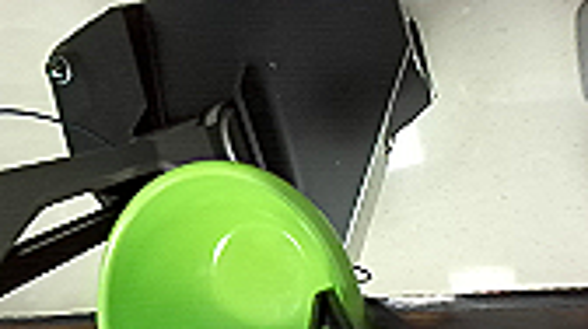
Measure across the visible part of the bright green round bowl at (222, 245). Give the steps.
True size ~ 11.7 cm
Edges: (110, 245), (341, 245)
Size in pixels = 341 - 110 = 231 px
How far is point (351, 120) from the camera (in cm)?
41.1
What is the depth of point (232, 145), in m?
0.389
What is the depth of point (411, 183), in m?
0.717
